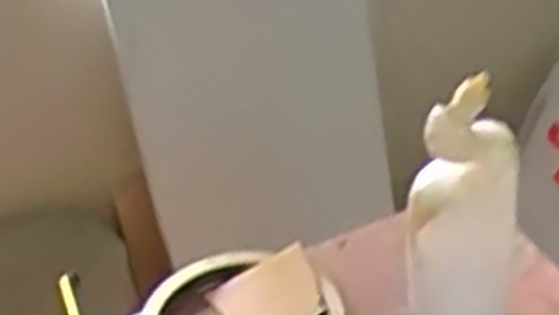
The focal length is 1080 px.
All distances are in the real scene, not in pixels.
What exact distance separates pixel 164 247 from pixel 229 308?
404mm

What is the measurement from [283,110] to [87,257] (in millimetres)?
369

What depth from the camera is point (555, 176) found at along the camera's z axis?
150.1 cm

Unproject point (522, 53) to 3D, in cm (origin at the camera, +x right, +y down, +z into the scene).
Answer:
(37.3, -16.0, 163.6)

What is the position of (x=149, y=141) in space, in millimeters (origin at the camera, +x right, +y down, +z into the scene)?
(-152, -19, 1269)

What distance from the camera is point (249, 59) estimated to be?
1.178 metres

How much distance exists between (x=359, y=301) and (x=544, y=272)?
0.597 ft

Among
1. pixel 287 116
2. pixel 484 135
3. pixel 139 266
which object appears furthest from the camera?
pixel 139 266

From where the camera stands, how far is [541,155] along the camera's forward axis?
1.511m

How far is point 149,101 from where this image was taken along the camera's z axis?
4.044ft

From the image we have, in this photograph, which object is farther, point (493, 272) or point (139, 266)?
point (139, 266)

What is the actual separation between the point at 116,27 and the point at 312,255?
0.317m

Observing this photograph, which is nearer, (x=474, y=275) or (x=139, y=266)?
(x=474, y=275)

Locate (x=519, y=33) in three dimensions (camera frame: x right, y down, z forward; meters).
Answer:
(0.364, -0.188, 1.616)

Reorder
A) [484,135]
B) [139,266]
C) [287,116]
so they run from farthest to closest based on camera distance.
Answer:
[139,266]
[287,116]
[484,135]

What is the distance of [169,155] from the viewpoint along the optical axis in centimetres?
127.5

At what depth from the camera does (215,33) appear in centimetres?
117.5

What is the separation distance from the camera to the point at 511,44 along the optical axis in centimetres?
162.4

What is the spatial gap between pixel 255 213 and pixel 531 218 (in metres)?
0.394

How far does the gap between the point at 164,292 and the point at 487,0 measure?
78.8 centimetres

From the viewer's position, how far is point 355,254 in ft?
3.379

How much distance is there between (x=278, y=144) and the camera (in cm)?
130.5

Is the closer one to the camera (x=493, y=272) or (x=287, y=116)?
(x=493, y=272)
